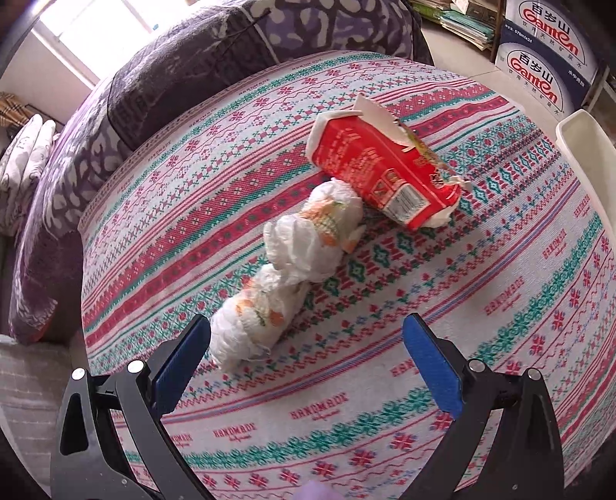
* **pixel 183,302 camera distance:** 17 cm.
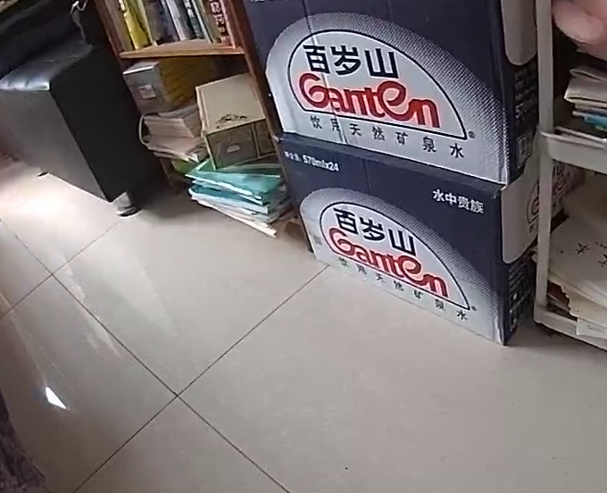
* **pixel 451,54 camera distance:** 50 cm.
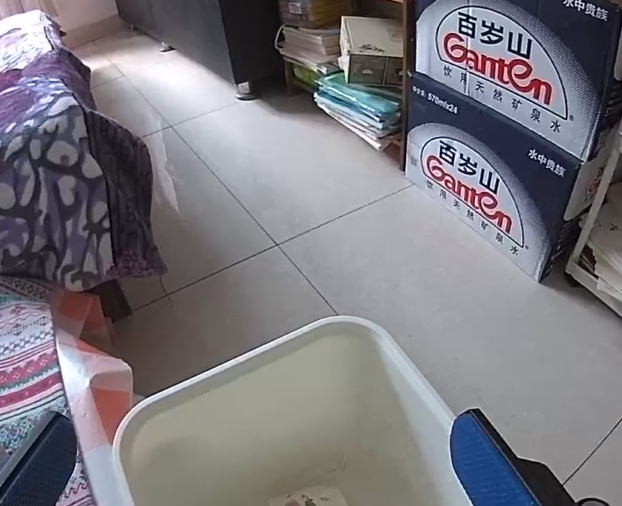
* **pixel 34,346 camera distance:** 35 cm.
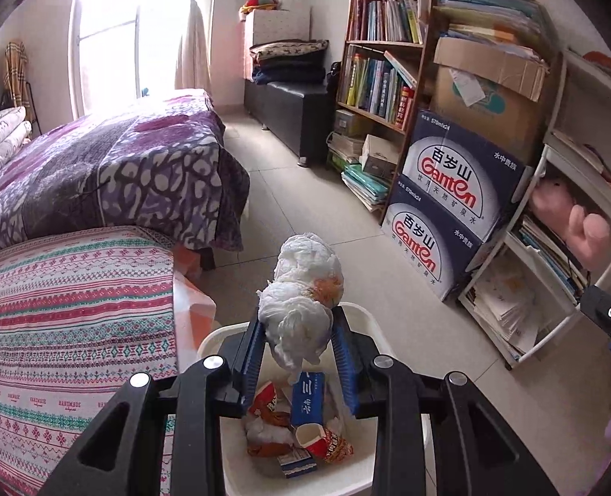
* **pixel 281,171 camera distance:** 117 cm.
